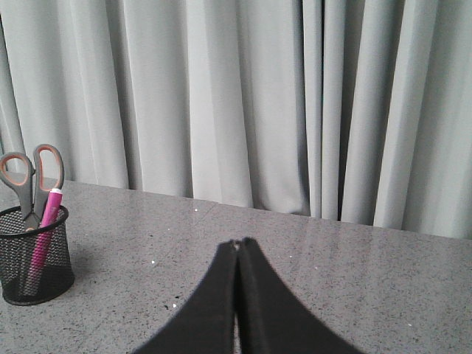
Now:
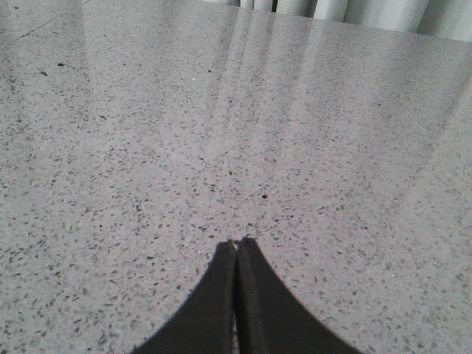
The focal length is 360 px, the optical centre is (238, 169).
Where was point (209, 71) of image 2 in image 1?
hidden
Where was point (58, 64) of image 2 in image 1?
[175, 298]
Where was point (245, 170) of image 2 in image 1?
out of view
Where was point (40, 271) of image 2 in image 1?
out of view
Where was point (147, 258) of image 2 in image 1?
out of view
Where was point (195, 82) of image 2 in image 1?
hidden
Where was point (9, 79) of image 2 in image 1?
[145, 315]
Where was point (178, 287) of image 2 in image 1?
out of view
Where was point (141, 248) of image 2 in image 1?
out of view
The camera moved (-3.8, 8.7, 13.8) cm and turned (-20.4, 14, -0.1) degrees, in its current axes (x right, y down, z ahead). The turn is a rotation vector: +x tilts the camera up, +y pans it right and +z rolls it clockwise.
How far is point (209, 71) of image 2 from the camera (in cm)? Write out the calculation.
In image 1: hidden, so can't triangulate
Estimated depth: about 34.3 cm
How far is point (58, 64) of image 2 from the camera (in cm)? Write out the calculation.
In image 1: (175, 298)
Lens distortion: small
Without the rotation = (175, 298) rotated by (20.4, -14, 0.1) degrees = (84, 168)
Parallax in y = 168 - 64 = 104 px
Pixels from centre = 168 - 169 = -1 px
Depth = (focal length * move down - pixels from centre * move ahead) / parallax = (360 * 8.7 - (-1) * 13.8) / 104 = (3132 - (-13.8)) / 104 = 3145.8 / 104 = 30.2 cm
